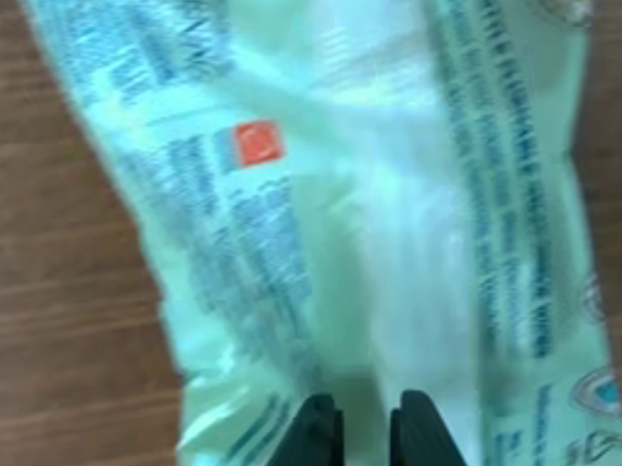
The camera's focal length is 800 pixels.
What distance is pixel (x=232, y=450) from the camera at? About 118 millimetres from the camera.
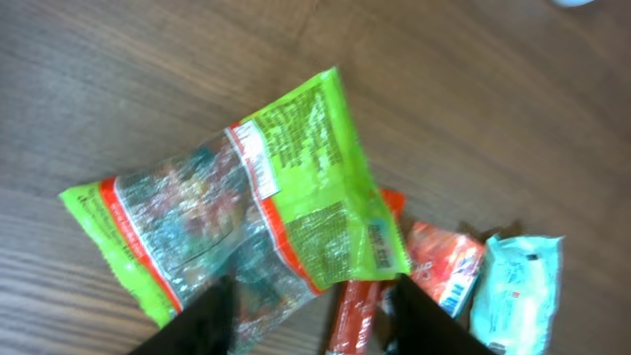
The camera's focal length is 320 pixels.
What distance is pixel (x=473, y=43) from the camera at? About 261 millimetres from the camera.
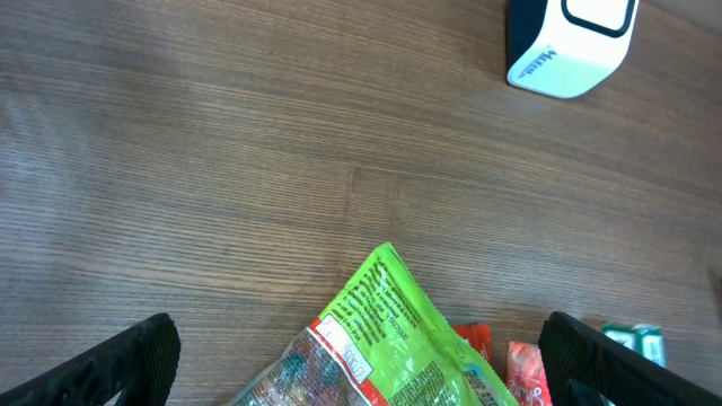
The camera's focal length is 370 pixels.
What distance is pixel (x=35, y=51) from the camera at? About 225 millimetres from the camera.
